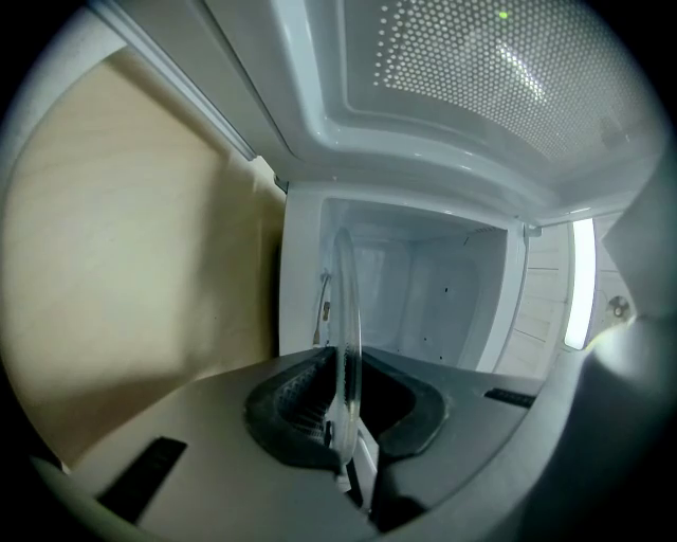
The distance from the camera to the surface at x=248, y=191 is 0.11 meters.
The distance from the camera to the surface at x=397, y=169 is 0.08 meters.
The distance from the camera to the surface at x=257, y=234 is 0.13 meters.
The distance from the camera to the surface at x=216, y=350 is 0.09 meters.
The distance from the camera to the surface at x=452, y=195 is 0.10 meters.
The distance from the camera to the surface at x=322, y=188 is 0.11 meters.
